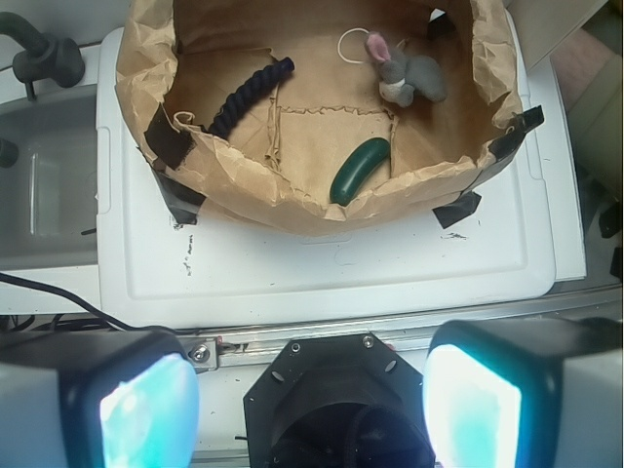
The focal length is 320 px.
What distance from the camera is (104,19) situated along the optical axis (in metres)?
0.29

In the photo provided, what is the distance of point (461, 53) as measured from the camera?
0.27m

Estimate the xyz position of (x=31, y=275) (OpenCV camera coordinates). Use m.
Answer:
(-0.260, 0.036, 0.297)

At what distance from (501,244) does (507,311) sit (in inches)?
2.35

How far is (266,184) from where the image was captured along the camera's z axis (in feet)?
0.53

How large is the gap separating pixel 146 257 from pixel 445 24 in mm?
333

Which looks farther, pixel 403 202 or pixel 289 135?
pixel 289 135

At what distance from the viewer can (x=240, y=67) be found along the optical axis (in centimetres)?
29.3

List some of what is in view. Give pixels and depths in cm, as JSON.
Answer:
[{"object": "plastic pickle", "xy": [359, 171], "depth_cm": 26.6}]

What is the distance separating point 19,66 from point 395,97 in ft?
1.18

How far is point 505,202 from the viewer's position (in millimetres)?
281

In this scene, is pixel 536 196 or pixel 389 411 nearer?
pixel 389 411

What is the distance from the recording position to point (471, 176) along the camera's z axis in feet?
0.56

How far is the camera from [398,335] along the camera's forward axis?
0.893ft

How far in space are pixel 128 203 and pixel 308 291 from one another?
181mm

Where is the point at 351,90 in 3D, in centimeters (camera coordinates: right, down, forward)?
(5.1, -13.7, 29.4)

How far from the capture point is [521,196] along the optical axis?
11.09 inches

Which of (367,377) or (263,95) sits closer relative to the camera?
(367,377)
